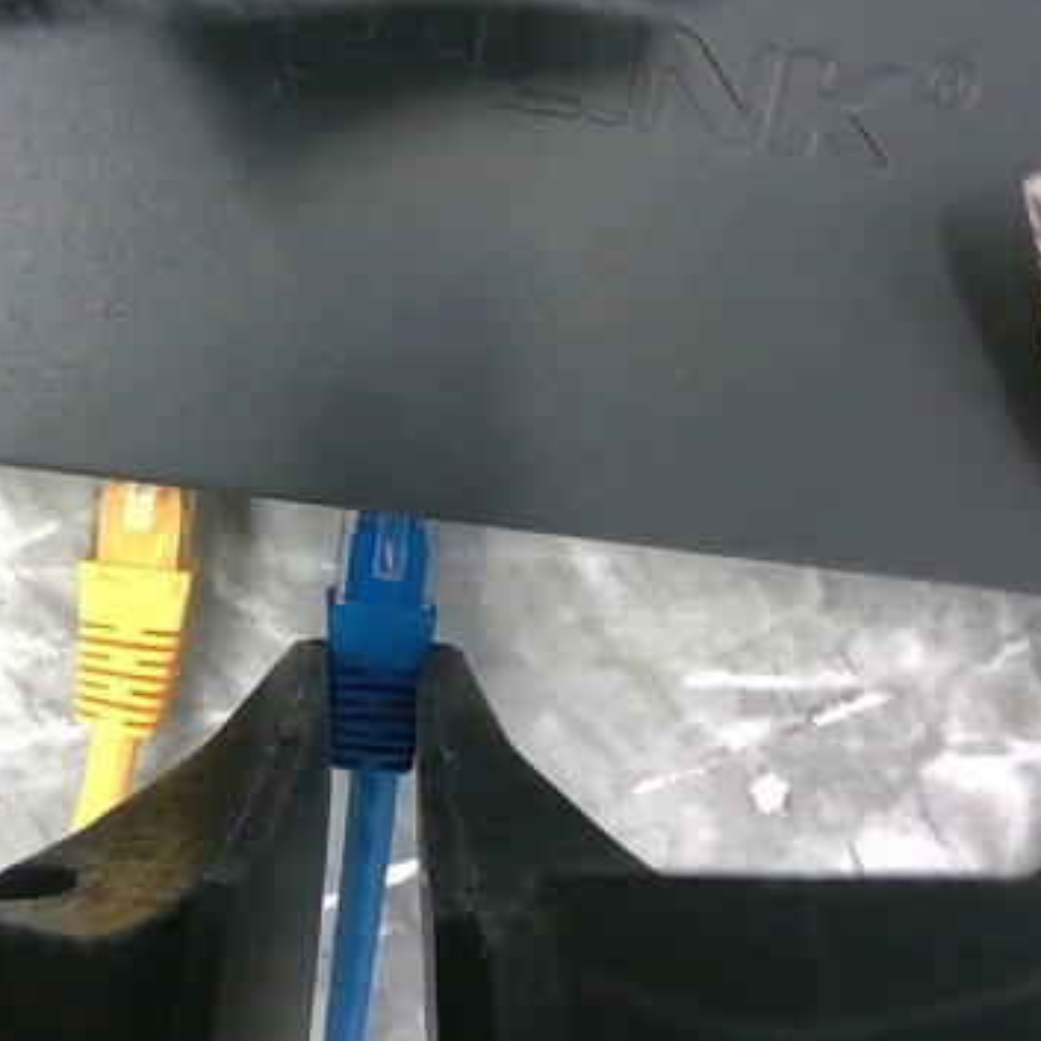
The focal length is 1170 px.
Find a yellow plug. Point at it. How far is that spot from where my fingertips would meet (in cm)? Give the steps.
Where the fingertips would meet: at (372, 672), depth ≈ 14.9 cm
Yellow plug: at (134, 591), depth ≈ 13.6 cm
Ahead = object depth - fingertip depth = 13.6 - 14.9 = -1.3 cm
Right of the fingertips ≈ -2.7 cm
Down from the fingertips ≈ -1.1 cm
Total distance = sqrt(ahead^2 + right^2 + down^2) = sqrt((-1.3)^2 + (-2.7)^2 + (-1.1)^2) = 3.2 cm
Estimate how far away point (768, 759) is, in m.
0.170
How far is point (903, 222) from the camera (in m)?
0.124
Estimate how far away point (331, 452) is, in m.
0.126
